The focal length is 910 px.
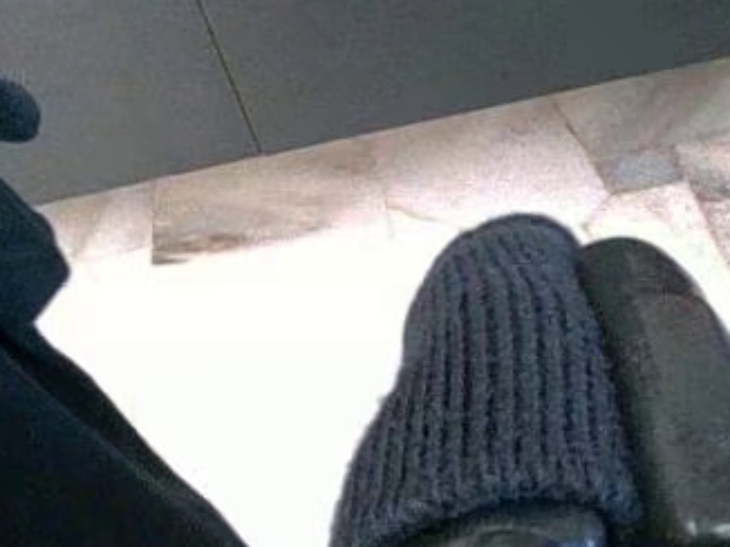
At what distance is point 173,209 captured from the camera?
114.5 centimetres

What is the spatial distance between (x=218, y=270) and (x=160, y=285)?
0.070m

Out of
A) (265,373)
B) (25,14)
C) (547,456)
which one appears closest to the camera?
(547,456)

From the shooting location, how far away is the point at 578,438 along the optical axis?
0.060 meters

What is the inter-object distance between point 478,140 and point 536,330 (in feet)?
3.450

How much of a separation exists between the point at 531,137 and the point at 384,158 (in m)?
0.182

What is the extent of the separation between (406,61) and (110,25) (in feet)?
0.802

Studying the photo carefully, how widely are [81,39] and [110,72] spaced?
0.038 m

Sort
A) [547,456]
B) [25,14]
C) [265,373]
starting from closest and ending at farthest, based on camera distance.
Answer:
1. [547,456]
2. [25,14]
3. [265,373]

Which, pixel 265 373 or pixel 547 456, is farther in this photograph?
pixel 265 373

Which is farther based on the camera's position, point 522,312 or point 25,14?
point 25,14

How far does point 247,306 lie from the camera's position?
1.011 m

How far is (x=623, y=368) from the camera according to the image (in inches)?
2.56

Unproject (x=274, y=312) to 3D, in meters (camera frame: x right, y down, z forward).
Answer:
(-0.098, 0.044, 0.995)

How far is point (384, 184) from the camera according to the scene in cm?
108.4

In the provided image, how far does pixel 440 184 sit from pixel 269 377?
0.309 m

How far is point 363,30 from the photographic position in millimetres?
763

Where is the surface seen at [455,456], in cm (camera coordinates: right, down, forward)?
(0.6, 1.2, 6.0)

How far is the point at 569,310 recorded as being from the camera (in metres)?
0.069

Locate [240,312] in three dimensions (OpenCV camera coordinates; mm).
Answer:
(-137, 45, 1006)

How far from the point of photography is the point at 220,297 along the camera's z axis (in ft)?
3.374

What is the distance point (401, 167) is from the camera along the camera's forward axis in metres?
1.097
